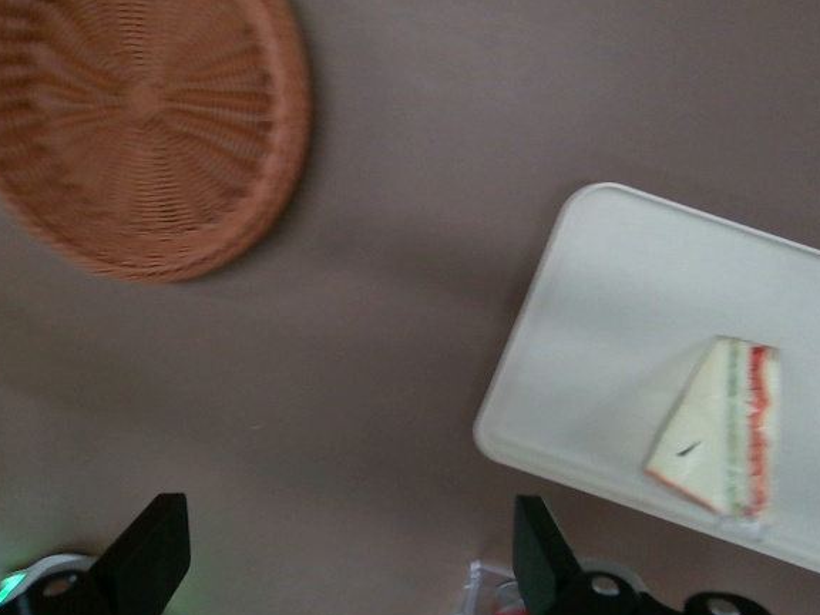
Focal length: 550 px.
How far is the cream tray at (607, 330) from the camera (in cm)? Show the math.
True span ≈ 27.0 cm
Opposite edges: (655, 515), (754, 230)
Span in the image = √((754 - 655)² + (515 - 230)²) = 302 px
Distance from the camera = focal length × true span / span in the image = 550 × 27.0 / 302 = 49.2 cm
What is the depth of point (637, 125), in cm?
41.5
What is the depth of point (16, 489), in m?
0.641
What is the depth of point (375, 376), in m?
0.519
